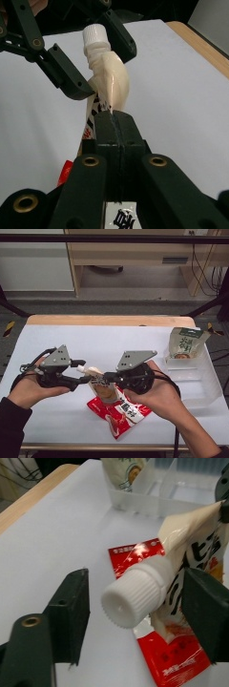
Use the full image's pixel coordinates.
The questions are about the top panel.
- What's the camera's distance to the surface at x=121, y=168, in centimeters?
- 8.0 cm.
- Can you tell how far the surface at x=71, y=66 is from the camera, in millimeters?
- Looks like 137 mm.
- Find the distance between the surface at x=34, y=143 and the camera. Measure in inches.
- Looks like 11.8 in.
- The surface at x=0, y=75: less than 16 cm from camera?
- Nope.
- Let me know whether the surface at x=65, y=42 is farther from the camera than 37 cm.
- Yep.
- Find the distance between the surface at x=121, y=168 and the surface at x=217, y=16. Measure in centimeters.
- My estimate is 171.0 cm.
